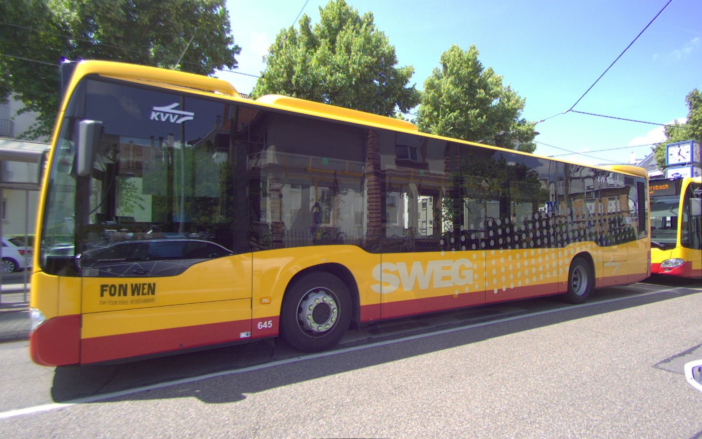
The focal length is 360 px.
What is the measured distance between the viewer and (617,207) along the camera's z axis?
8.92 metres

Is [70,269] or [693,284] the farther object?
[693,284]

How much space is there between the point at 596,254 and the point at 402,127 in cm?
561

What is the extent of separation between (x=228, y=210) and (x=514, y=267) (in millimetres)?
4864

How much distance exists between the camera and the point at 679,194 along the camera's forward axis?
973 centimetres

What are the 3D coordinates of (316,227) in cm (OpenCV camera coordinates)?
(-48, 7, 463)

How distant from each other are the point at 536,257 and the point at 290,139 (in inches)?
197

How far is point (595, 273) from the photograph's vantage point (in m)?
7.75

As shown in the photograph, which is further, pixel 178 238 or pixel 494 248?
pixel 494 248

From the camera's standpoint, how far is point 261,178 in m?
6.57

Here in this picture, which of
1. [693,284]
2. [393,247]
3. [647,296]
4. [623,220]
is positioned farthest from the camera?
[693,284]

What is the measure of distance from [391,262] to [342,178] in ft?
9.01

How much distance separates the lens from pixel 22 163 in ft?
19.8

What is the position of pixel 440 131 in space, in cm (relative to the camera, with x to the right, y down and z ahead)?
(134, -134, 557)

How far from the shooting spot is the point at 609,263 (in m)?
8.04

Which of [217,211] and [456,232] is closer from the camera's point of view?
[217,211]

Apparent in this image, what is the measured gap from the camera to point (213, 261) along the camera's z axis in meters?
3.68

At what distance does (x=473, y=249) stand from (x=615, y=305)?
3.27 meters

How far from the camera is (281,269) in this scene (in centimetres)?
403

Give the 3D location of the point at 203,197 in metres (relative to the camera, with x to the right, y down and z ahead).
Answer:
(-1.83, -0.29, 4.38)

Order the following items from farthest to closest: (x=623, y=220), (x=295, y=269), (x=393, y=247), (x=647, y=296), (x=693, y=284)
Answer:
(x=693, y=284) → (x=623, y=220) → (x=647, y=296) → (x=393, y=247) → (x=295, y=269)

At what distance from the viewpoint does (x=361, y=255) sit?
4.62 m

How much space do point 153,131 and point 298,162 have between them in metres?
3.01
